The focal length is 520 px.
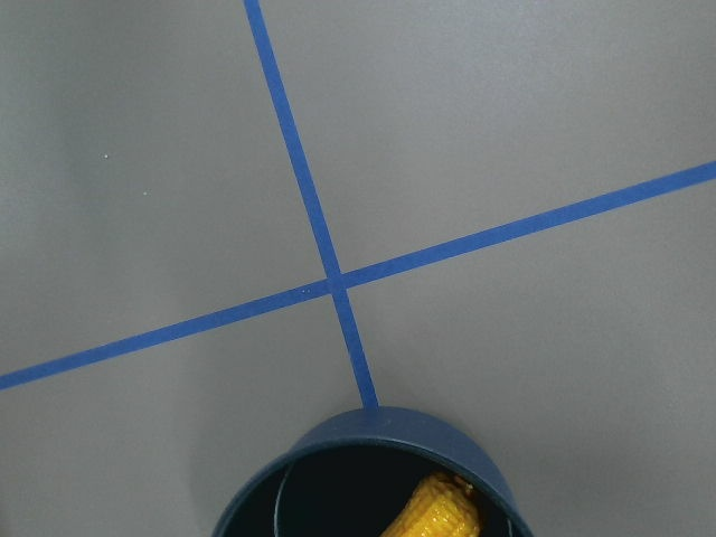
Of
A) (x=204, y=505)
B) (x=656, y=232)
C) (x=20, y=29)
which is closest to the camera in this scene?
(x=656, y=232)

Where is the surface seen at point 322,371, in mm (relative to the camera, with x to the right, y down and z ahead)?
(-23, 69, 338)

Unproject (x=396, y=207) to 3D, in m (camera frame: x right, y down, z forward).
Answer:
(0.025, -0.038, 0.331)

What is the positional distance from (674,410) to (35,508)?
43.4 cm

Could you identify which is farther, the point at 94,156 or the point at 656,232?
the point at 94,156

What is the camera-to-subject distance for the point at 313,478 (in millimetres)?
332

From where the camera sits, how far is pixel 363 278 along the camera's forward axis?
33.4 centimetres

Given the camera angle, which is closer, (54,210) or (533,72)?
(533,72)

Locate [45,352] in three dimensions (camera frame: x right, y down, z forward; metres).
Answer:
(-0.224, 0.062, 0.368)

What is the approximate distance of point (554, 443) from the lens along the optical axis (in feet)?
1.035

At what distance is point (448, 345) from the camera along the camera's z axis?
1.067 feet

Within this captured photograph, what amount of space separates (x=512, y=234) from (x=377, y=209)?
0.086 meters

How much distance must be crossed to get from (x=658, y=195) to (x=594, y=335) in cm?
9.1

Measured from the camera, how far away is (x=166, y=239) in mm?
355

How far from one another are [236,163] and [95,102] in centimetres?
11.5

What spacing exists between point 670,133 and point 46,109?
415 millimetres

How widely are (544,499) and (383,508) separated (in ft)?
0.326

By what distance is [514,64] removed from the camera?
320 millimetres

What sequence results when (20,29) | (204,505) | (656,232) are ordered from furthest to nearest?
1. (20,29)
2. (204,505)
3. (656,232)

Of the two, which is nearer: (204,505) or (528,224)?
(528,224)

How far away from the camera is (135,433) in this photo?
0.357m

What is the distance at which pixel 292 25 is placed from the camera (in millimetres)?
341

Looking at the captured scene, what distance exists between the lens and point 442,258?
326 mm
